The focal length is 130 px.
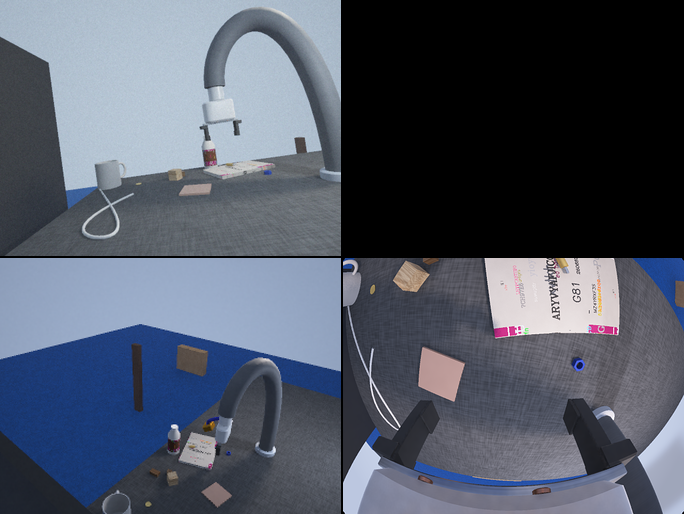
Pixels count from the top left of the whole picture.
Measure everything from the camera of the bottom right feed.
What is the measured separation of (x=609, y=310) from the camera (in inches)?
5.82

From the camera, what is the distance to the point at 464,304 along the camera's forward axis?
155 millimetres

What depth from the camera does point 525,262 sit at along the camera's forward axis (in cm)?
11.9

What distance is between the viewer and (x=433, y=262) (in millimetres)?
109

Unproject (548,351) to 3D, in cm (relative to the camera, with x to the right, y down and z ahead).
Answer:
(5.4, -5.4, 19.6)

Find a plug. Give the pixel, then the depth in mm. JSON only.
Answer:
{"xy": [563, 264], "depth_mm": 111}

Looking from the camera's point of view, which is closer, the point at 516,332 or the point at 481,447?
the point at 516,332

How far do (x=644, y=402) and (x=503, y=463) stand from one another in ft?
1.644

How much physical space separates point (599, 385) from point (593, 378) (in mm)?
28

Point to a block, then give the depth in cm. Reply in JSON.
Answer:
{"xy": [414, 279], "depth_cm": 10.4}

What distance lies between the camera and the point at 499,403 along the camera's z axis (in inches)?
9.53

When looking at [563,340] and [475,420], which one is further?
[475,420]

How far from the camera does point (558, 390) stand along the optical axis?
23.3cm

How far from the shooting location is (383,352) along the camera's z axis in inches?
6.82

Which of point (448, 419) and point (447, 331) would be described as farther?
point (448, 419)

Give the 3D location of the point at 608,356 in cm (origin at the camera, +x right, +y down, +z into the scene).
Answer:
(17.9, -5.6, 20.0)

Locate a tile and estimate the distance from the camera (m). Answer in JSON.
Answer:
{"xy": [440, 373], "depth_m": 0.201}

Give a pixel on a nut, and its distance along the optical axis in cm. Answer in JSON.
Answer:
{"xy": [580, 366], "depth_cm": 20.5}

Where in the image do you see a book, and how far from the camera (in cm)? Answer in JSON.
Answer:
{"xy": [552, 296], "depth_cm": 14.4}

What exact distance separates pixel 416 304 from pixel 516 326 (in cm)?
16.9

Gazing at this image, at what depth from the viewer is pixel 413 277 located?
0.319 feet

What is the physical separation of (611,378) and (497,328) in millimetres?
244
